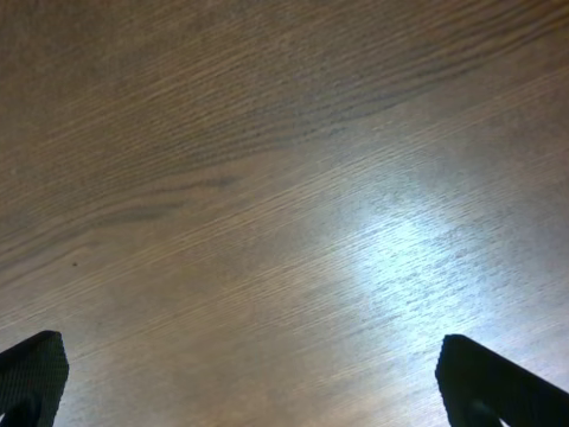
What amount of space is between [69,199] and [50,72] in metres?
0.07

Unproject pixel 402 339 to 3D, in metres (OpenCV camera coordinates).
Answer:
(0.093, 0.100, 0.313)

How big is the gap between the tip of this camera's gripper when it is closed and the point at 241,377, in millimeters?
227

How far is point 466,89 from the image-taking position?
0.25 meters

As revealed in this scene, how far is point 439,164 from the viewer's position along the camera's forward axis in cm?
26.4

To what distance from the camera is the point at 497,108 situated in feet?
0.84

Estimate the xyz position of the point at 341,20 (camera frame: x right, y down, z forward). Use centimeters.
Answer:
(3.2, -10.9, 22.1)

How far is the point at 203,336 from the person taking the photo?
0.917ft

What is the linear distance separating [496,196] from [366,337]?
0.14 meters

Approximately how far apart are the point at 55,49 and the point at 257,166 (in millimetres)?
131

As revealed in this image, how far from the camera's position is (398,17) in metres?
0.23

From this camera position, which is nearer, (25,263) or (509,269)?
(25,263)

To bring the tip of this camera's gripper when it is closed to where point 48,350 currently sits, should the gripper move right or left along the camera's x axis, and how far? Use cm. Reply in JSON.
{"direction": "left", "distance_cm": 4.6}

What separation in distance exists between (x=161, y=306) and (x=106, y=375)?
74 mm

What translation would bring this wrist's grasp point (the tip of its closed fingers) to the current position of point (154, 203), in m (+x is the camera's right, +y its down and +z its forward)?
(-0.074, -0.041, 0.143)

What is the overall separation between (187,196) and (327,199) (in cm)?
9.1

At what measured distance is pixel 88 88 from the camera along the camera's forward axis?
0.680 ft

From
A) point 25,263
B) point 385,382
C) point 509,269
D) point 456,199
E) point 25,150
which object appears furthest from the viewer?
point 385,382

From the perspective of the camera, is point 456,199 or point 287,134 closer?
point 287,134

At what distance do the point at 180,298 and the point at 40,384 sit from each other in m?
0.19

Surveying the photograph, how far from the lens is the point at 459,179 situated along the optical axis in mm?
270

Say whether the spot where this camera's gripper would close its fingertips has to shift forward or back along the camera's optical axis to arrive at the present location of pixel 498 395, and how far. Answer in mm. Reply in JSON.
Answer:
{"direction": "back", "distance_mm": 18}

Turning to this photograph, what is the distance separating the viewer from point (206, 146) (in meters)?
0.23

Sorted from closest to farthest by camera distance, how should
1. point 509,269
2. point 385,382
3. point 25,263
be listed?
1. point 25,263
2. point 509,269
3. point 385,382

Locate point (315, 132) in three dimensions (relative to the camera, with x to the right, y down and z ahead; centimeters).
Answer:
(1.9, -5.0, 24.1)

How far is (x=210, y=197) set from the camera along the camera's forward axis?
0.24 metres

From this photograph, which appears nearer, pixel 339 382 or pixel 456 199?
pixel 456 199
